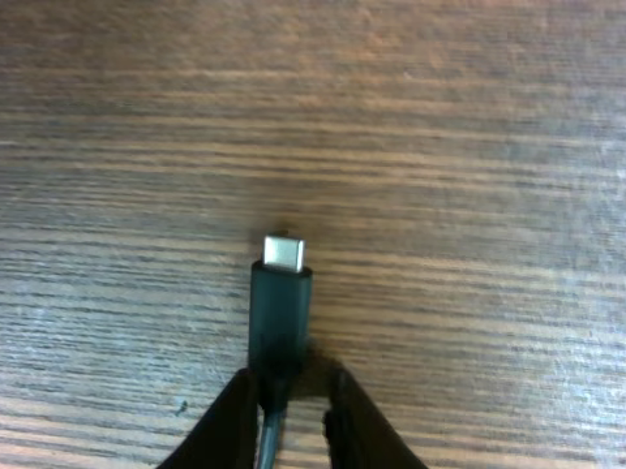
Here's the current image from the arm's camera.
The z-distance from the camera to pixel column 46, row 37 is 0.078 metres.
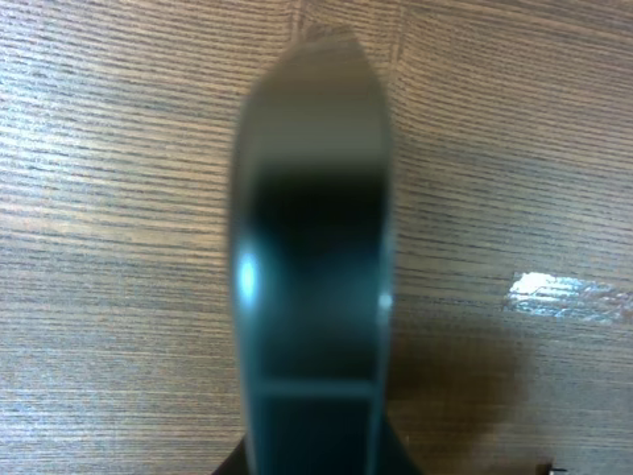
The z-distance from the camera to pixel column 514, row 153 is 0.165 metres.
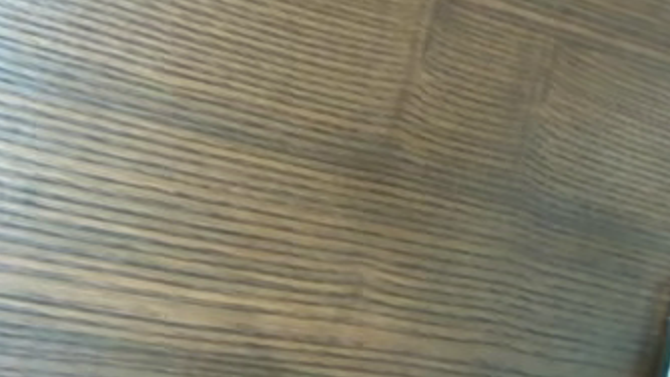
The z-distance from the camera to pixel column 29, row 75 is 0.153 metres.
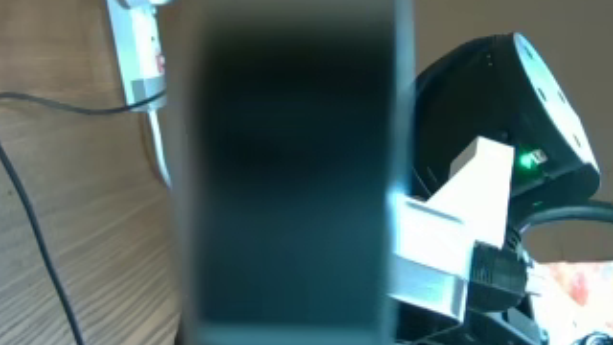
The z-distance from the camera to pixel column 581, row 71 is 0.910 metres.
